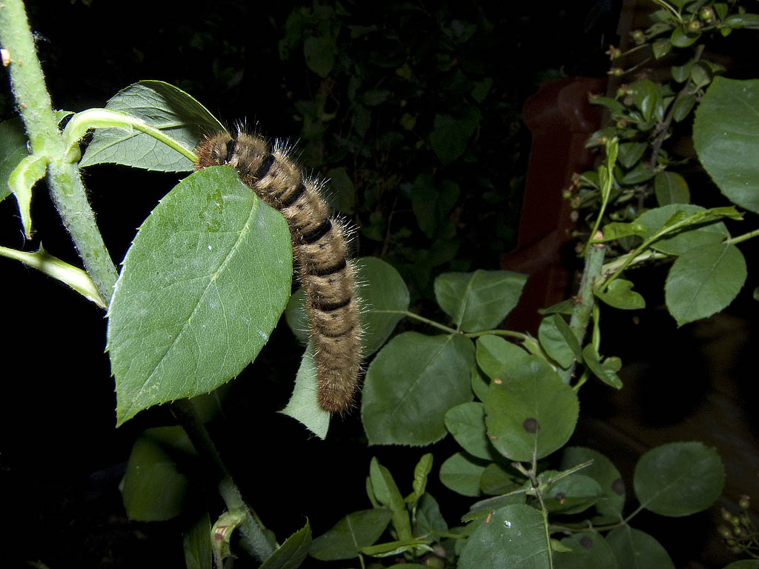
(1) Estimate the distance from the camera to the green leaf at (196,291).
Solution: 5.2 inches
(2) Range to point (190,350)?
Solution: 5.2 inches
(3) Distance of point (176,287) from the lens?
Solution: 5.2 inches
(4) If I'm looking through this camera, how far away is point (223,266)?
Solution: 5.3 inches
(5) What's the depth to point (140,307)?
Solution: 5.0 inches
(6) Judging from the image, how far is the green leaf at (196,291) from point (190,350)?
Solution: 0.4 inches
